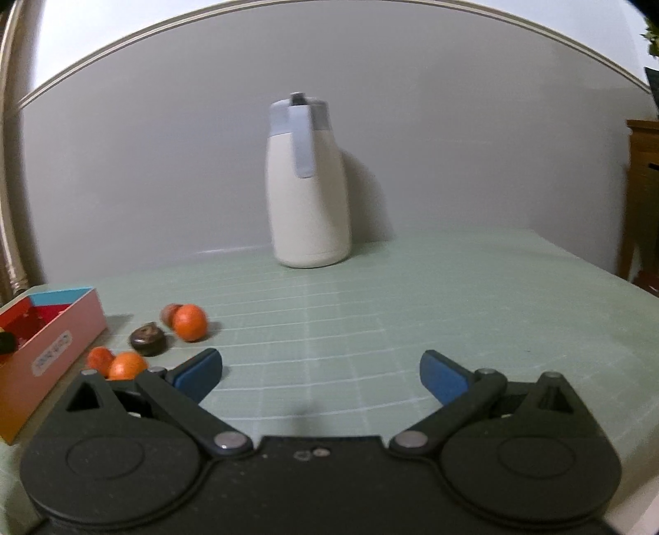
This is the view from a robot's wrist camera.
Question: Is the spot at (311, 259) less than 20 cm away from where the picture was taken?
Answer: no

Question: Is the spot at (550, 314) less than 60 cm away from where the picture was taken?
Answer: yes

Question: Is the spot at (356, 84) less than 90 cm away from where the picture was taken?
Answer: yes

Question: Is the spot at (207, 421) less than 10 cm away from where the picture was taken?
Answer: yes

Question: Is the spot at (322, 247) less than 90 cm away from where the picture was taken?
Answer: yes

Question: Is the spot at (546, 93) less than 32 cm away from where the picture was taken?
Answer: no

